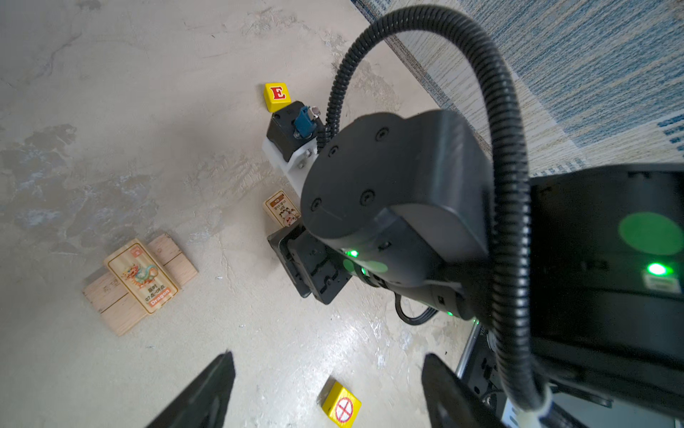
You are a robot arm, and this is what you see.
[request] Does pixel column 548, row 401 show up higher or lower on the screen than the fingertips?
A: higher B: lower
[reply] B
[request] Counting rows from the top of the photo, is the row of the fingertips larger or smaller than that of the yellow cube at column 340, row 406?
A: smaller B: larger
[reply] A
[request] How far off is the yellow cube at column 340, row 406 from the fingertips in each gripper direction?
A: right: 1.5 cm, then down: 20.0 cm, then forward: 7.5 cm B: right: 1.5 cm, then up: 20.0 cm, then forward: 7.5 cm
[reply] A
